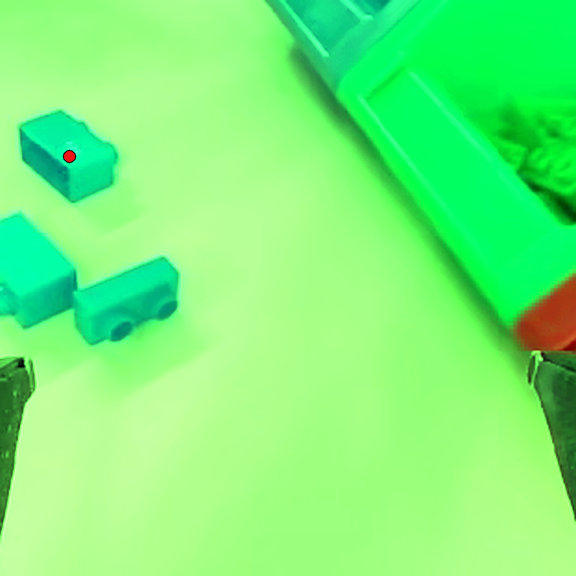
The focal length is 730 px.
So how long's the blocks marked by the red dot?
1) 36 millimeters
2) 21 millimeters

1

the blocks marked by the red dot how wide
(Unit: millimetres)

26 millimeters

